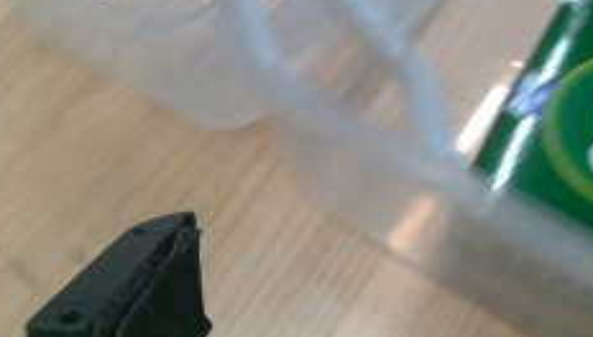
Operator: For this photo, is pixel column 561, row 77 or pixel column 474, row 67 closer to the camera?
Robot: Pixel column 561, row 77.
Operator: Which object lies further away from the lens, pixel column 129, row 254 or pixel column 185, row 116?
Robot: Pixel column 185, row 116.
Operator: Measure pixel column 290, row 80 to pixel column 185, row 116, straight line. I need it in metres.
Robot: 0.133 m.
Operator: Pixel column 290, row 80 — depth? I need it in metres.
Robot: 0.169 m.
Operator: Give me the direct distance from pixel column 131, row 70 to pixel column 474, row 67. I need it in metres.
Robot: 0.178 m.
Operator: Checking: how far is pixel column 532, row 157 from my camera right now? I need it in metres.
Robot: 0.156 m.
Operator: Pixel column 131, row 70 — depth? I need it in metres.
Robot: 0.307 m.
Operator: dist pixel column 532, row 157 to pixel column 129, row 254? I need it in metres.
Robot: 0.119 m.
